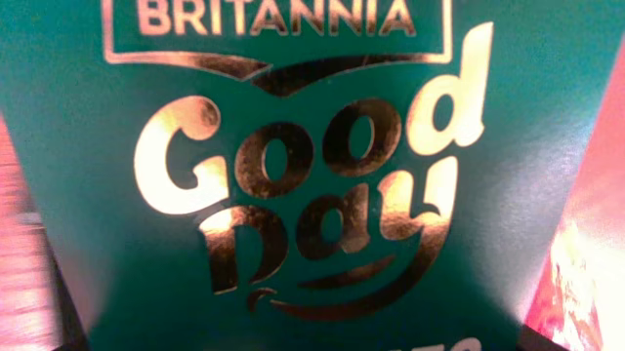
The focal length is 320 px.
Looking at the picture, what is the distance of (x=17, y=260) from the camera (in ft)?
0.592

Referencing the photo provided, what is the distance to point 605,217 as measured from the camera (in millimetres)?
329

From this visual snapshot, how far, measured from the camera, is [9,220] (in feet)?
0.584

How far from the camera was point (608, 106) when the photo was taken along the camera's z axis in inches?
12.43

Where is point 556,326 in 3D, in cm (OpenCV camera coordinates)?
(20.9, 13.0, 27.1)

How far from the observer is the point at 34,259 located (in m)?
0.183

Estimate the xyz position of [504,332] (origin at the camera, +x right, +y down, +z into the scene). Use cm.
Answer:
(3.6, 2.9, 5.9)

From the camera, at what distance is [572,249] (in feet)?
1.033

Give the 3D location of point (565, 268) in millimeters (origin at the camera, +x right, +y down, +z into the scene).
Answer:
(243, 89, 303)

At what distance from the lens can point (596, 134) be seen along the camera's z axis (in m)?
0.314

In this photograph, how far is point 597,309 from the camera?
0.328m

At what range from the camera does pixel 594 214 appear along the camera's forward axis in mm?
323
